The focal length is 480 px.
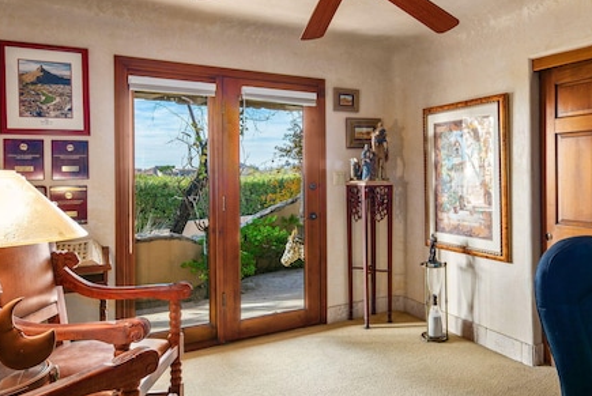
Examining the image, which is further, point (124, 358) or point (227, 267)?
point (227, 267)

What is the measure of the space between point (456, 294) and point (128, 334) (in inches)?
102

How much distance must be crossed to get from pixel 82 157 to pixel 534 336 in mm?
3253

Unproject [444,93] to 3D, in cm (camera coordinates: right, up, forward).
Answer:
(122, 86, 378)

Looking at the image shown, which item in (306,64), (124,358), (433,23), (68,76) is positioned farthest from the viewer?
(306,64)

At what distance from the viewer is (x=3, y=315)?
1.61 m

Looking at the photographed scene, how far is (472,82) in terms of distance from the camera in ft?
11.5

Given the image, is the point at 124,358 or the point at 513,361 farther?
the point at 513,361

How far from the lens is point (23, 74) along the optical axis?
10.5 ft

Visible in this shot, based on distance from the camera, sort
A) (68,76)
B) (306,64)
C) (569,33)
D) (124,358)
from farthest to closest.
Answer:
(306,64) → (68,76) → (569,33) → (124,358)

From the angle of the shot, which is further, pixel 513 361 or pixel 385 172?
pixel 385 172

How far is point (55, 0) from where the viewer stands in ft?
10.5

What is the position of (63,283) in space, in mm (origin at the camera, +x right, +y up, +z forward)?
(-1255, -466, 2783)

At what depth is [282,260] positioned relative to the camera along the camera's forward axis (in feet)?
13.3

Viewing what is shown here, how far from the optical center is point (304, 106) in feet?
13.3

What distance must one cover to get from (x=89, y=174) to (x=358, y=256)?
2.24 metres

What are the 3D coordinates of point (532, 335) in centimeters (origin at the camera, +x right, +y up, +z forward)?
(159, -92, 306)

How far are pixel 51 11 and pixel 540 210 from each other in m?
3.50

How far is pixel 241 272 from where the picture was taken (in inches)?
153

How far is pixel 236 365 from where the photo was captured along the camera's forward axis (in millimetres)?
3333

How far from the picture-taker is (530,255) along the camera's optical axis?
307 cm

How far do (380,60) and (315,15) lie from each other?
2.08 metres

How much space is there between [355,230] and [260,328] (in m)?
1.15
